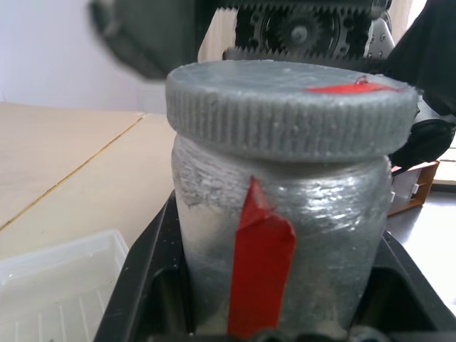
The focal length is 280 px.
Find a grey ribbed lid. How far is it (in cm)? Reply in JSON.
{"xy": [252, 108], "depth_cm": 5.0}
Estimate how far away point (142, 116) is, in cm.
63.3
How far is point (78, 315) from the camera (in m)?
0.194
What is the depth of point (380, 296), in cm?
6.1
